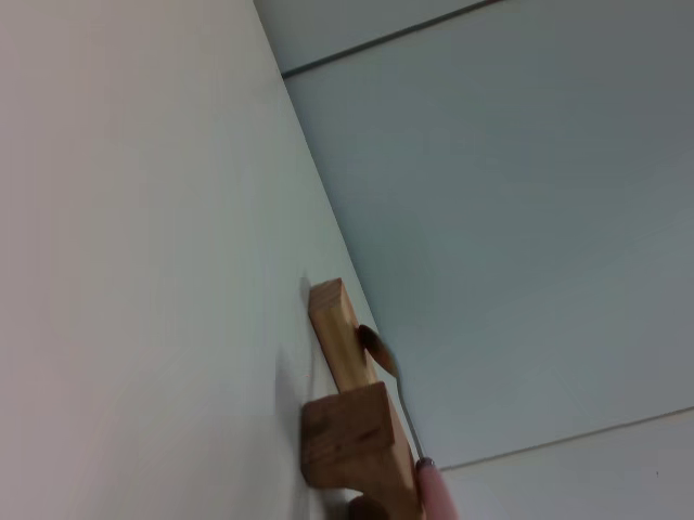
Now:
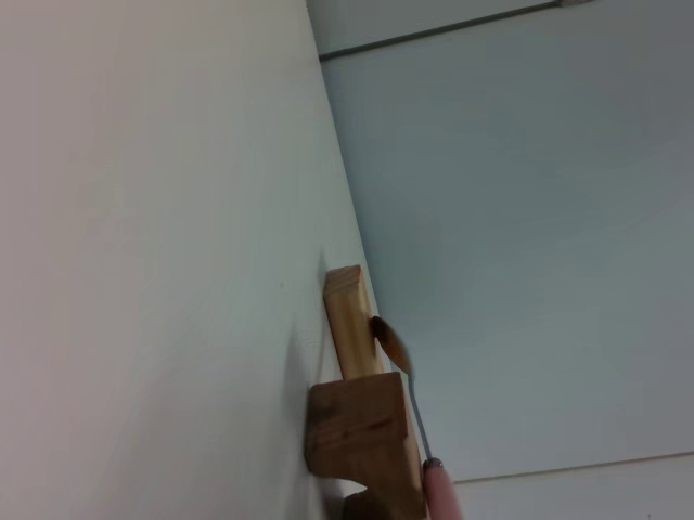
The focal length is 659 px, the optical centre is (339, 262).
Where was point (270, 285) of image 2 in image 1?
[252, 317]
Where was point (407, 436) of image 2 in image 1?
[394, 442]
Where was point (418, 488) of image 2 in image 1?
[410, 488]
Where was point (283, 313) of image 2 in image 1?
[268, 340]
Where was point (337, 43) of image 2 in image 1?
[299, 59]
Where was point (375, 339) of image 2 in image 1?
[364, 348]
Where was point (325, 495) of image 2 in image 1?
[328, 504]
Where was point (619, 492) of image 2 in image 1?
[624, 458]
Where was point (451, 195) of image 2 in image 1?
[427, 192]
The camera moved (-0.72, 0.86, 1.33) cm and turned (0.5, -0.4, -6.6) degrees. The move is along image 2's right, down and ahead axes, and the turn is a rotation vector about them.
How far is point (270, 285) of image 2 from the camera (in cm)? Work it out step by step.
Match in image 1: (252, 317)
Lens distortion: small
With the camera's turn undone = (252, 317) rotated by (-0.5, 0.4, 6.6) degrees = (251, 313)
Shift in y = 313 - 285 = 28 px
Pixels from centre = 313 - 262 = 51 px
Depth = (focal length * move down - pixels from centre * move ahead) / shift = (659 * 0.86 - 51 * 1.33) / 28 = (566.74 - 67.83) / 28 = 498.91 / 28 = 17.8 cm
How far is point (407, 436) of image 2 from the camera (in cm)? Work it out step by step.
Match in image 1: (394, 442)
Lens distortion: small
With the camera's turn undone = (394, 442) rotated by (-0.5, 0.4, 6.6) degrees = (377, 454)
Shift in x = 377 - 407 = -30 px
Pixels from centre = 377 - 339 = 38 px
Depth = (focal length * move right - pixels from centre * move ahead) / shift = (659 * (-0.72) - 38 * 1.33) / (-30) = (-474.48 - 50.54) / (-30) = -525.02 / (-30) = 17.5 cm
